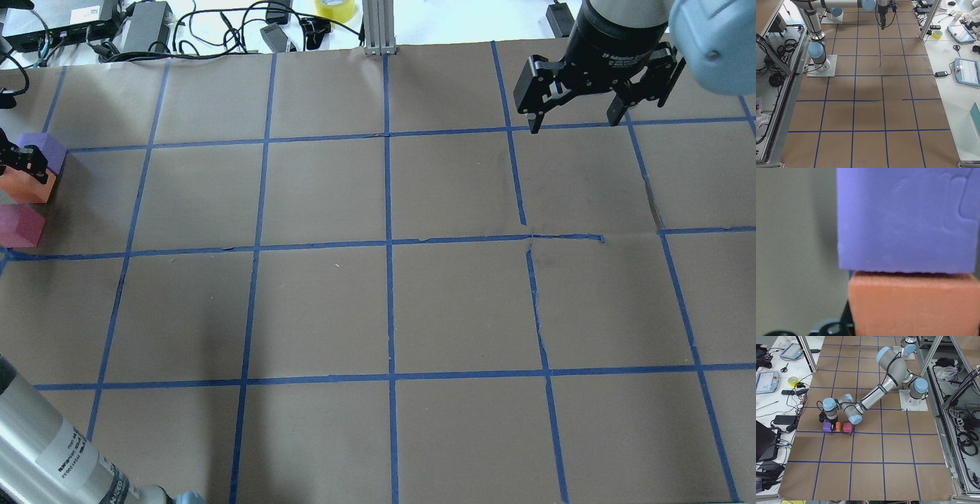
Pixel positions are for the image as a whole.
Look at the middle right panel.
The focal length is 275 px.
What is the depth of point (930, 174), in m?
0.108
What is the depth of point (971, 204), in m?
0.109
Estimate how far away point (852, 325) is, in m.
0.114
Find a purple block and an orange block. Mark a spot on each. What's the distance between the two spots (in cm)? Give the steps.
Purple block: pixel (910, 195), depth ≈ 11.0 cm
Orange block: pixel (919, 325), depth ≈ 11.6 cm
Gap across the image ≈ 5.4 cm
Depth gap = 11.6 - 11.0 = 0.6 cm
Total distance = √(gap across the image² + depth gap²) = √(5.4² + 0.6²) = 5.4 cm
